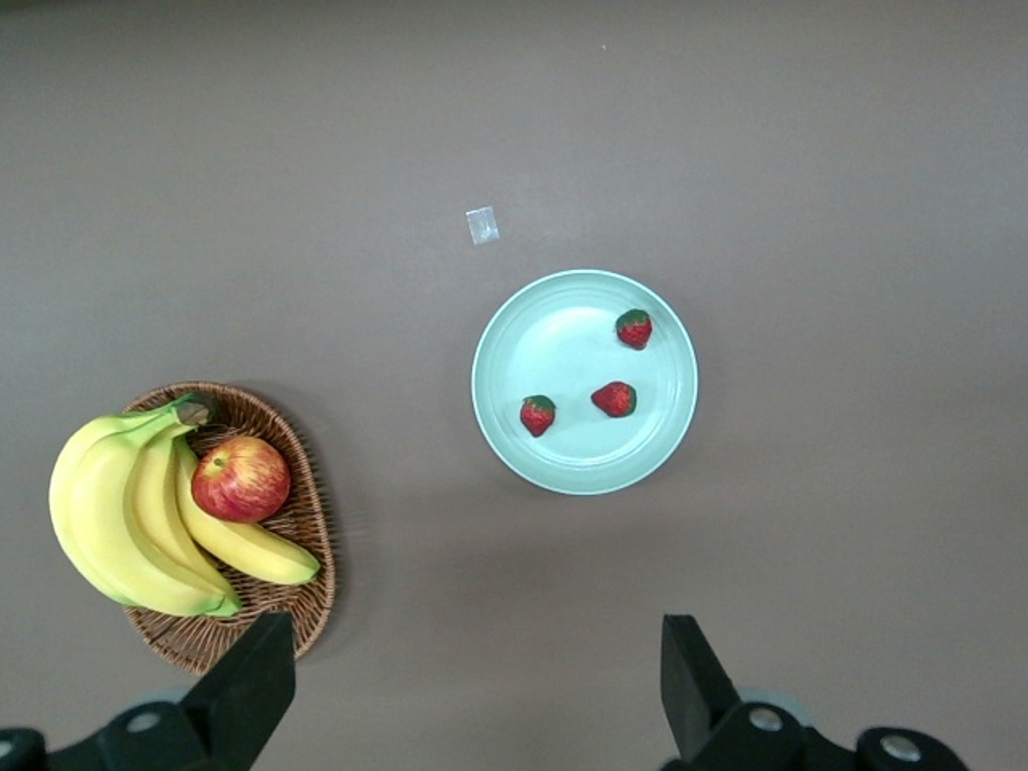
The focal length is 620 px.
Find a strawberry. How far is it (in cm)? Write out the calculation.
Pixel: (615, 397)
Opposite edges: (591, 399), (635, 399)
Span in pixels = 635 - 591 = 44 px
True span ≈ 3.8 cm
Depth = focal length * true span / span in pixels = 620 * 3.8 / 44 = 53.5 cm
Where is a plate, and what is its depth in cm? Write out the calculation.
Pixel: (551, 344)
Opposite edges: (471, 382), (697, 382)
Span in pixels = 697 - 471 = 226 px
True span ≈ 19.7 cm
Depth = focal length * true span / span in pixels = 620 * 19.7 / 226 = 54.0 cm
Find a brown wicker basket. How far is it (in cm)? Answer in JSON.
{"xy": [190, 643], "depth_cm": 57.6}
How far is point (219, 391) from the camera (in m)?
0.543
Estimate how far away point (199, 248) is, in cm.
56.5
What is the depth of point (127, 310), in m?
0.572
